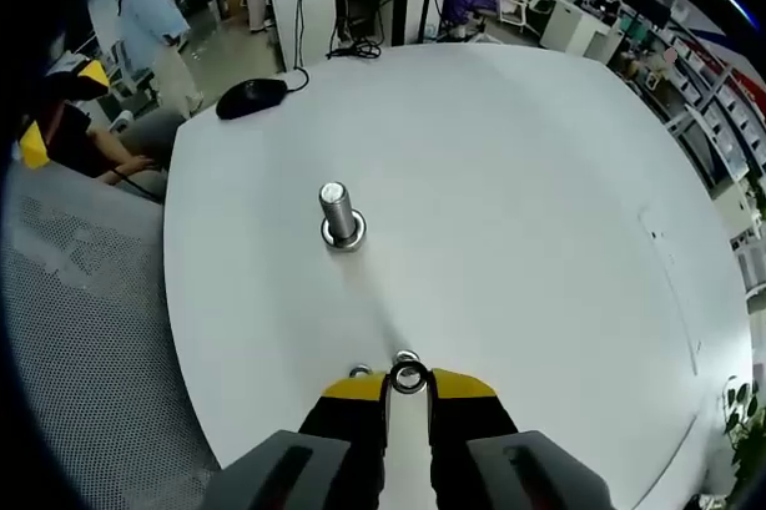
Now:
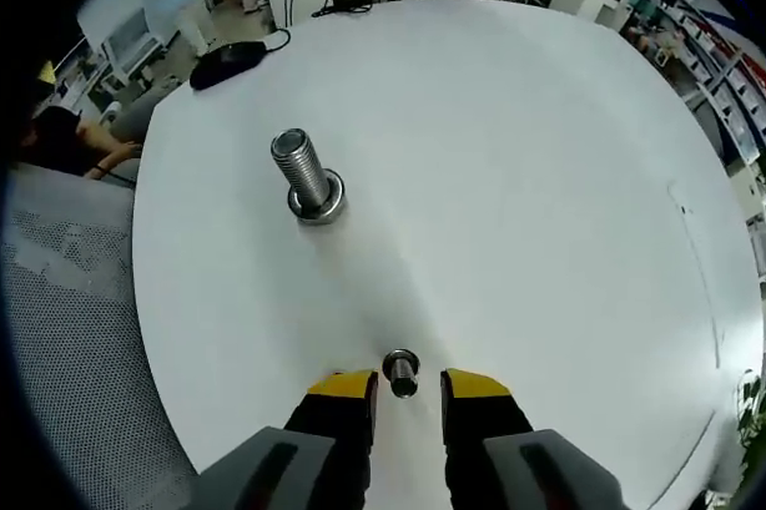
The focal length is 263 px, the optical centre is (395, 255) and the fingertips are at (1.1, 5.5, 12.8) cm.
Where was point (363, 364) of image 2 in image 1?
[379, 368]
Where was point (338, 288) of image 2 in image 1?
[360, 305]
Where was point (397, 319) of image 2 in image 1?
[408, 332]
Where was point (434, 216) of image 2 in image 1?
[437, 246]
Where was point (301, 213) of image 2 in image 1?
[332, 243]
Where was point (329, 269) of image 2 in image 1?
[352, 289]
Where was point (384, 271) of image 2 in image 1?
[397, 291]
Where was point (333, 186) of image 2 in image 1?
[358, 223]
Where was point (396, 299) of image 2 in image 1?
[407, 315]
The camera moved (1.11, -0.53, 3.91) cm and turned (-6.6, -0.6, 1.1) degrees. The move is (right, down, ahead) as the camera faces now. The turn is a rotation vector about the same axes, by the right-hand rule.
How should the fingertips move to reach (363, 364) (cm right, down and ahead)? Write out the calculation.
Same point in image 1: (379, 368)
Lens distortion: small
Corrected for the turn = (379, 368) rotated by (6.6, 0.6, -1.1) degrees = (384, 334)
Parallax in y = 334 − 364 = -30 px
Pixels from centre = 334 − 255 = 79 px
Depth = (focal length × move down − pixels from centre × move ahead) ÷ parallax = (263 × (-0.53) − 79 × 3.91) ÷ (-30) = (-139.39 − 308.89) ÷ (-30) = -448.28 ÷ (-30) = 14.9 cm
Right of the camera ≈ -1.9 cm
Down from the camera ≈ 6.6 cm
Offset = (right, down, depth) − fingertips = (-1.9, 6.6, 14.9) − (1.1, 5.5, 12.8) = (-3.0, 1.1, 2.1) cm
Would closing now pinch that exact spot? no
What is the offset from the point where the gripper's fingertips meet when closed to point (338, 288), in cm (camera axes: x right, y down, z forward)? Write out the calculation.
Same point in image 1: (360, 305)
Lens distortion: small
Corrected for the turn = (360, 305) rotated by (6.6, 0.6, -1.1) degrees = (364, 275)
Parallax in x = 364 − 338 = 26 px
Pixels from centre = 364 − 395 = -31 px
Depth = (focal length × move right − pixels from centre × move ahead) ÷ parallax = (263 × 1.11 − (-31) × 3.91) ÷ 26 = (291.93 − (-121.21)) ÷ 26 = 413.14 ÷ 26 = 15.9 cm
Right of the camera = (x − centre x) × depth ÷ focal length = (338 − 395) × 15.9 ÷ 263 = -3.4 cm
Down from the camera = (y − centre y) × depth ÷ focal length = (288 − 255) × 15.9 ÷ 263 = 2.0 cm
Offset = (right, down, depth) − fingertips = (-3.4, 2.0, 15.9) − (1.1, 5.5, 12.8) = (-4.5, -3.5, 3.1) cm
Would closing now pinch that exact spot? no
